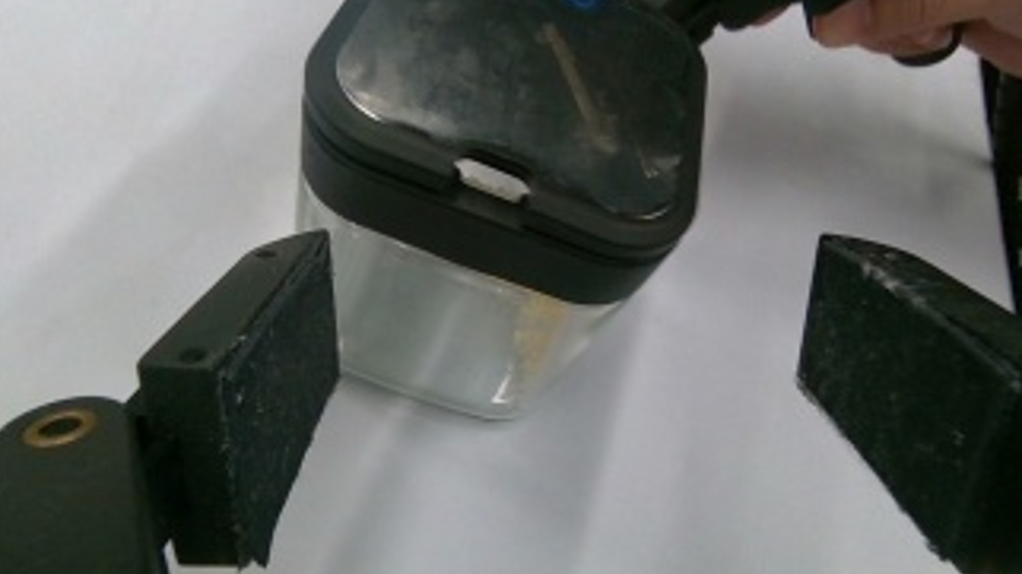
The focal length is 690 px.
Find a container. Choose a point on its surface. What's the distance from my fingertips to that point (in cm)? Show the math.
Where the fingertips would meet: pixel (562, 278), depth ~ 11.2 cm
Container: pixel (503, 115), depth ~ 12.8 cm
Ahead = object depth - fingertip depth = 12.8 - 11.2 = 1.6 cm
Right of the fingertips ~ -1.0 cm
Down from the fingertips ~ -3.0 cm
Straight-line distance = sqrt(ahead**2 + right**2 + down**2) = sqrt(1.6**2 + (-1.0)**2 + (-3.0)**2) = 3.5 cm
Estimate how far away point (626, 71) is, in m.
0.143
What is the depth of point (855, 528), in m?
0.201
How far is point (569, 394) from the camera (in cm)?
19.8
